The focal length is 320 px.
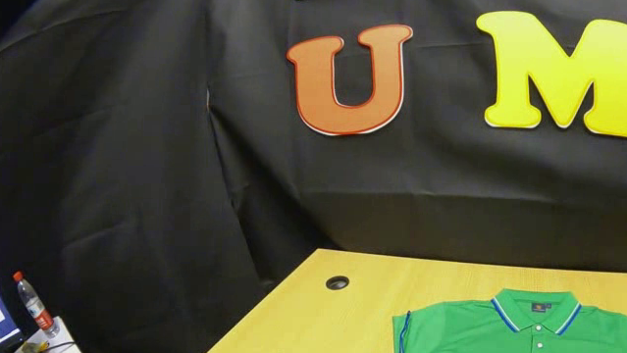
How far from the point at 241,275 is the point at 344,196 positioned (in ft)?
1.355

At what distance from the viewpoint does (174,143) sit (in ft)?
2.485

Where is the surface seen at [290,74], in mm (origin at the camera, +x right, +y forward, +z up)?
(-72, 767, 296)

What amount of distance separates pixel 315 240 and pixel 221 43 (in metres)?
0.691

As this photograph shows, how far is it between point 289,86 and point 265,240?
0.483 meters

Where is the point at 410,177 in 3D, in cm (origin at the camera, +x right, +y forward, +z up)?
(20.4, 64.4, -0.1)

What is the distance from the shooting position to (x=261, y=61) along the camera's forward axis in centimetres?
77.9

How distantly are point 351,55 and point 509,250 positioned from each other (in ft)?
2.012

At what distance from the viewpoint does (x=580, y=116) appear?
0.418 m

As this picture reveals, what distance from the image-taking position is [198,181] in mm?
799

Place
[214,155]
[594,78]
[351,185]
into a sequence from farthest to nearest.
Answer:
[214,155]
[351,185]
[594,78]

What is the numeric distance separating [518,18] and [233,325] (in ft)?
3.763

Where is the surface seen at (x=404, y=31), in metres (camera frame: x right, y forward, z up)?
(0.163, 0.599, 0.366)

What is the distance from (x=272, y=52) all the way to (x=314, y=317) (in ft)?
2.362

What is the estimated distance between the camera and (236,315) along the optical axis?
0.858 m

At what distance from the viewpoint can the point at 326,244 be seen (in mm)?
838

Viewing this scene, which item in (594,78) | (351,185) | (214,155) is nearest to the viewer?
(594,78)

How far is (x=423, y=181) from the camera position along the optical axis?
24.80 inches

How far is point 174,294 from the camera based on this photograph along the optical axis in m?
0.757

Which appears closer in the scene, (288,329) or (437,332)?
(437,332)

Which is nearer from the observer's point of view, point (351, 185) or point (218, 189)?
point (351, 185)

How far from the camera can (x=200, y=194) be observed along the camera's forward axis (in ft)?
2.636

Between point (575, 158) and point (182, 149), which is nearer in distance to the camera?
point (575, 158)
